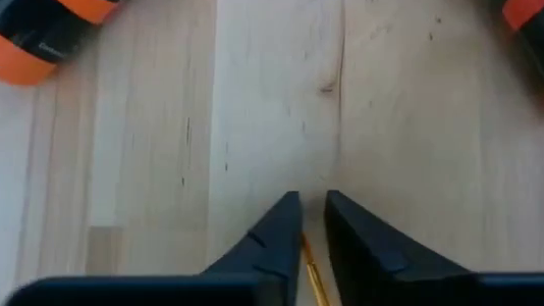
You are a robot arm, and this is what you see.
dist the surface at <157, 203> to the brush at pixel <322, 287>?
5.6 cm or so.
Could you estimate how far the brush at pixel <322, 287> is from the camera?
That's 9.5 cm.
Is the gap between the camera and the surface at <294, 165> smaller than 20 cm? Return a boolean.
True
